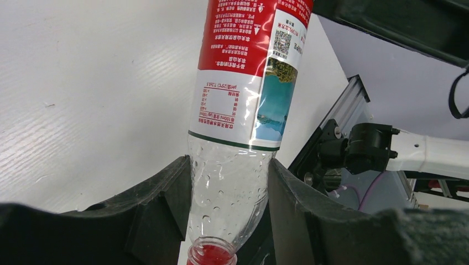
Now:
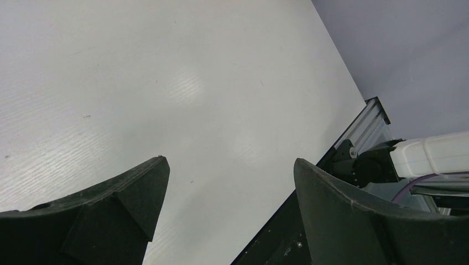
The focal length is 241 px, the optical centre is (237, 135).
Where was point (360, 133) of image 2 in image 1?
[343, 112]
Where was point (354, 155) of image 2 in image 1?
[338, 135]
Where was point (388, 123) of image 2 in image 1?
[368, 101]
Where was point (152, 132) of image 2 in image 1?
[132, 120]
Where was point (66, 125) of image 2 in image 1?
[24, 117]
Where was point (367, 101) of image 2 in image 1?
[349, 79]
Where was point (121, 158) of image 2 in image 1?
[97, 153]
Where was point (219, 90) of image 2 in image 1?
hidden
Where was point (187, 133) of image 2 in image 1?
[171, 120]
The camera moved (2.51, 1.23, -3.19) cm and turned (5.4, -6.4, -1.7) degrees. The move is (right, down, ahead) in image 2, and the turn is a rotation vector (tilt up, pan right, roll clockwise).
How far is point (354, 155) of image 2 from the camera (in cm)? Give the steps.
Match in image 1: (338, 135)
Lens distortion: small
Without the rotation = (338, 135) rotated by (-5.4, 6.4, 1.7) degrees = (372, 162)
Parallax in x = 372 - 354 = 18 px
Pixels from centre = 372 - 237 = 135 px
Depth = (focal length * move right - pixels from centre * move ahead) / parallax = (241 * 2.51 - 135 * (-3.19)) / 18 = (604.91 - (-430.65)) / 18 = 1035.56 / 18 = 57.5 cm
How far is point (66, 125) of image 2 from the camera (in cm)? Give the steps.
Match in image 1: (24, 117)
Lens distortion: small
Without the rotation = (24, 117) rotated by (-5.4, 6.4, 1.7) degrees = (69, 135)
Parallax in y = 135 - 125 = 10 px
Pixels from centre = 135 - 135 = 0 px
Depth = (focal length * move down - pixels from centre * move ahead) / parallax = (241 * 1.23 - 0 * (-3.19)) / 10 = (296.43 - 0) / 10 = 296.43 / 10 = 29.6 cm
